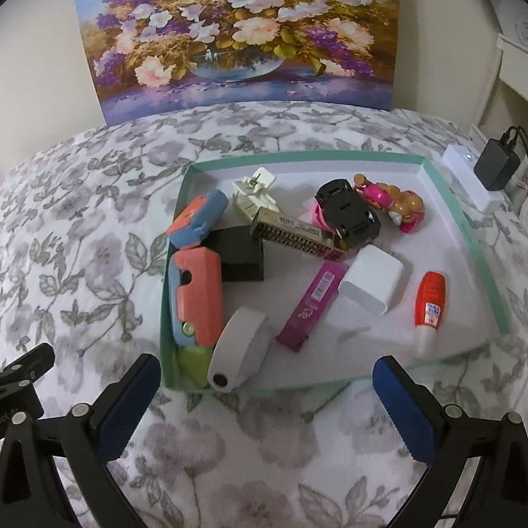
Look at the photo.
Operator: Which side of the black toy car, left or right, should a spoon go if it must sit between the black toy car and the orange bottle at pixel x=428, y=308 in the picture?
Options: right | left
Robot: right
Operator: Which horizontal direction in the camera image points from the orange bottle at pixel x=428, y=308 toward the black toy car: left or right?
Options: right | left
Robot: left
